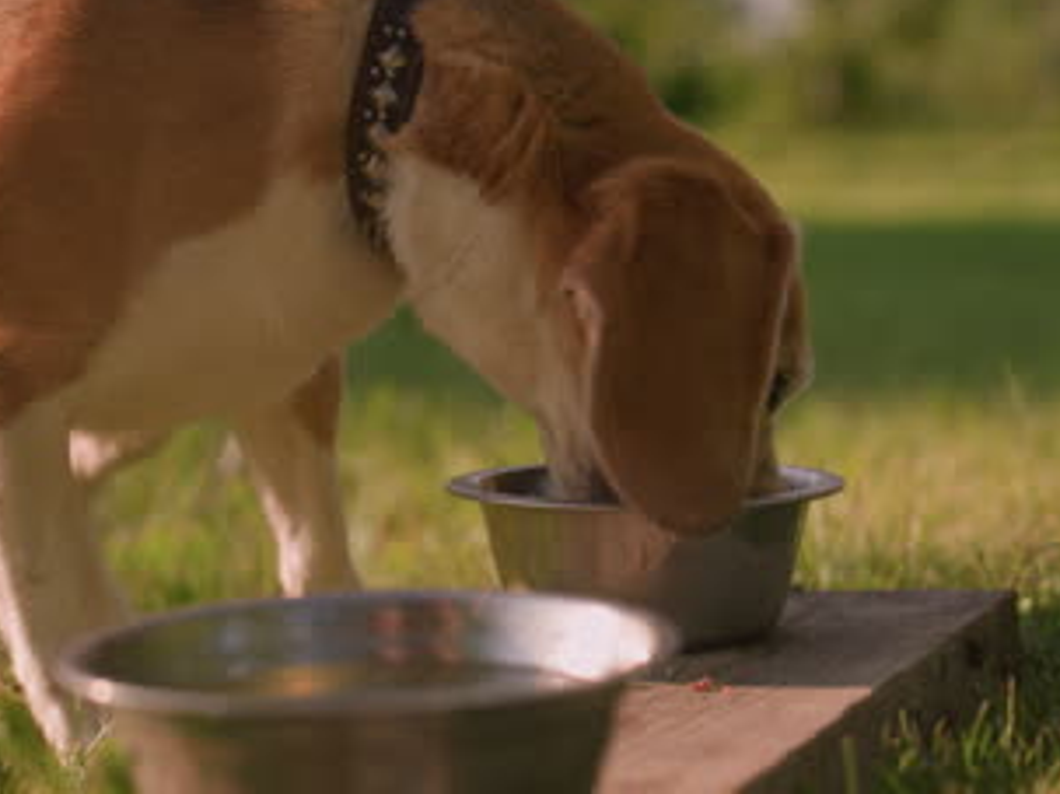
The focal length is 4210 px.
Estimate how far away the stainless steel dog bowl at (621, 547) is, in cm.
182.0
